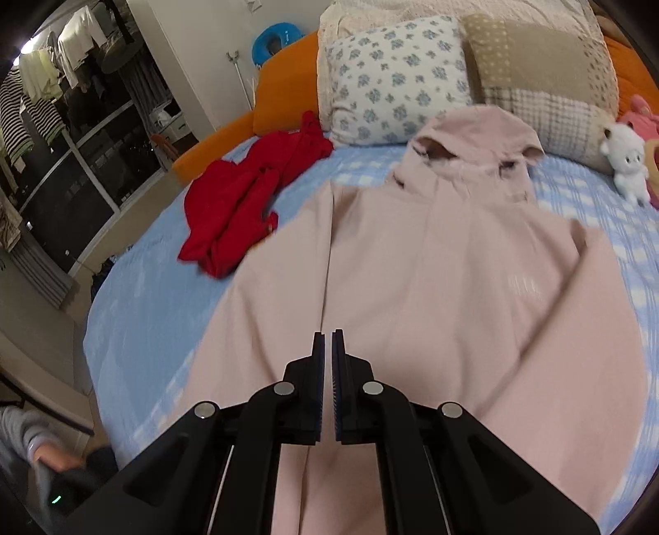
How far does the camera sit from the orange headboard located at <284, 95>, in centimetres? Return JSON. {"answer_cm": 79.6}
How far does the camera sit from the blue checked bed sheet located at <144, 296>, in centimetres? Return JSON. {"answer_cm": 50.4}
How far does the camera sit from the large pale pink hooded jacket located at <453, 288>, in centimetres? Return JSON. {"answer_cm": 24.3}
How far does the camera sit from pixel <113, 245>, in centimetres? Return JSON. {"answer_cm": 182.1}
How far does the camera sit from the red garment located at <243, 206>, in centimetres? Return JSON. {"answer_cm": 50.2}
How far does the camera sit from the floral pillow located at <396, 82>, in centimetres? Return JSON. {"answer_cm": 45.6}
